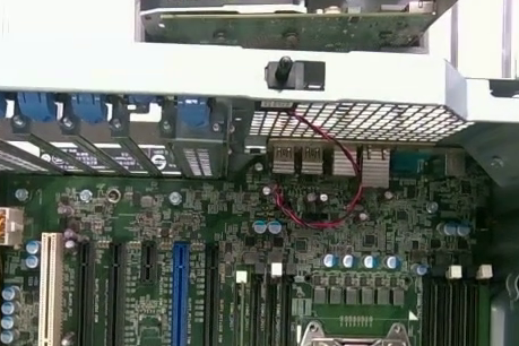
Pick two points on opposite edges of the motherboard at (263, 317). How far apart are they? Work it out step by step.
Real size ≈ 27.8 cm
Endpoints: (2, 332), (424, 308)
Apparent size = sqrt((424 - 2)^2 + (332 - 308)^2) = 423 px
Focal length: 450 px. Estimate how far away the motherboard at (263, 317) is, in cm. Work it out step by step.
Depth = focal length * real size / apparent size = 450 * 27.8 / 423 = 29.6 cm
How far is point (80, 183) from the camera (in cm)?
29.4
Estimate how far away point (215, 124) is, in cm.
18.5
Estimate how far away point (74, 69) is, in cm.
14.3
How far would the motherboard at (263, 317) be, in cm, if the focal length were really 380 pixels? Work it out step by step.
Depth = focal length * real size / apparent size = 380 * 27.8 / 423 = 25.0 cm
